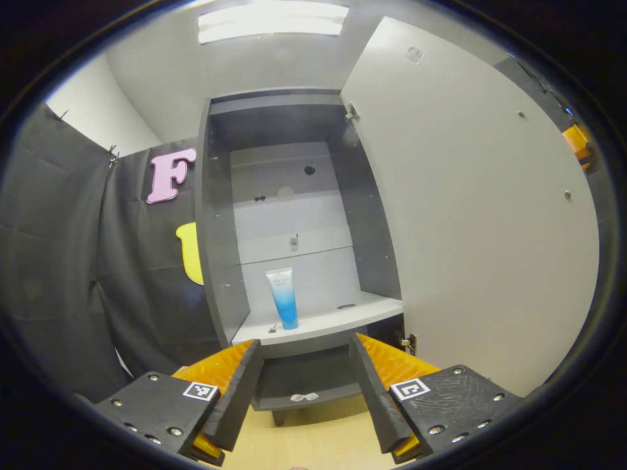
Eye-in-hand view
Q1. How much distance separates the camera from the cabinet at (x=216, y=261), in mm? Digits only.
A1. 385

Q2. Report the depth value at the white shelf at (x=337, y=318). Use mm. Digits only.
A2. 401

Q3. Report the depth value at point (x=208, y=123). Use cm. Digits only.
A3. 41.1

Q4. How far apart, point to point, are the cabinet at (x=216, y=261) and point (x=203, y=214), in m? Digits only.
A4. 0.111

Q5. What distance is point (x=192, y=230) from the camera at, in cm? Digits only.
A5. 85.3

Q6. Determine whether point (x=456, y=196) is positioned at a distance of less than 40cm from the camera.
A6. yes

